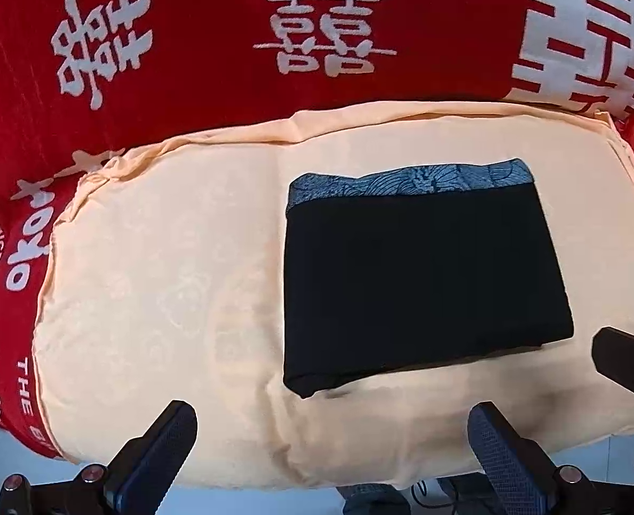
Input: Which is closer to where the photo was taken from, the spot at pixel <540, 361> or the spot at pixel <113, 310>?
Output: The spot at pixel <540, 361>
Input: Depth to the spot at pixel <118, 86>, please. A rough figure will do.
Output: 389 mm
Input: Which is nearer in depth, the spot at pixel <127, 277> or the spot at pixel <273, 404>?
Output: The spot at pixel <273, 404>
